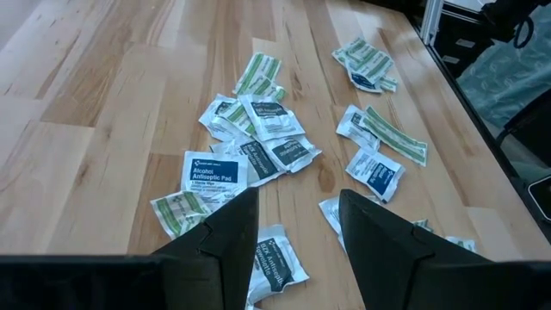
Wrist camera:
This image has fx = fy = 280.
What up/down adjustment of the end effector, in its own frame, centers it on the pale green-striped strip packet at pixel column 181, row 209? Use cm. Down 4.4cm.
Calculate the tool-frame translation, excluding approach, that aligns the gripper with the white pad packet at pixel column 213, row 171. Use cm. Left 6.2cm; down 3.3cm.
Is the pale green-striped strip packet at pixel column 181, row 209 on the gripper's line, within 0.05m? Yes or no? No.
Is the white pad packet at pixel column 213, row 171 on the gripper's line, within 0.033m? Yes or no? No.
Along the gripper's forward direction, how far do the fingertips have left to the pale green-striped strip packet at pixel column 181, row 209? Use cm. 7.1cm.
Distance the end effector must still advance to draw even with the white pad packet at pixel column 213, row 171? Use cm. 11.2cm.
